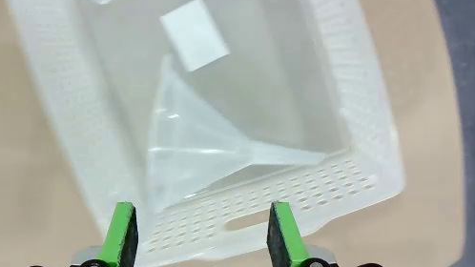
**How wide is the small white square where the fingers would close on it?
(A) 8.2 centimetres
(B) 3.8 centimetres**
(B) 3.8 centimetres

